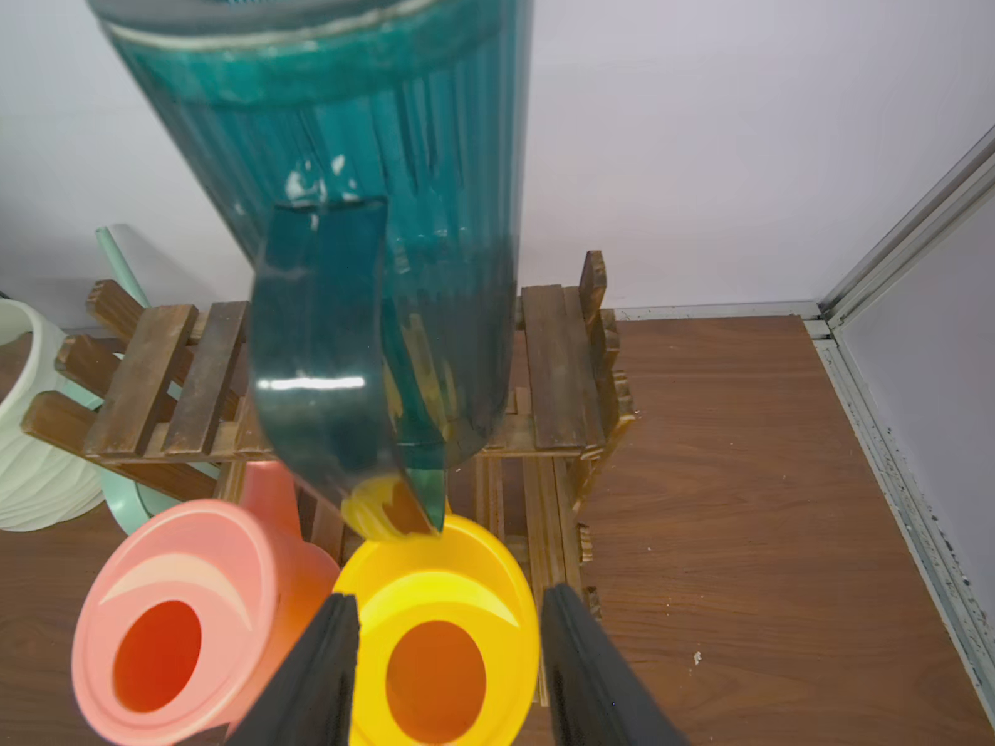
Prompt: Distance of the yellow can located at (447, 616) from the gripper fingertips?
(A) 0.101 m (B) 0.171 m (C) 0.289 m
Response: (A)

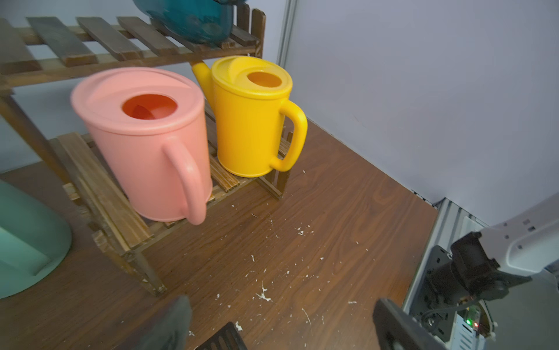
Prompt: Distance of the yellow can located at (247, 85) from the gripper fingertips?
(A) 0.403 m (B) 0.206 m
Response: (B)

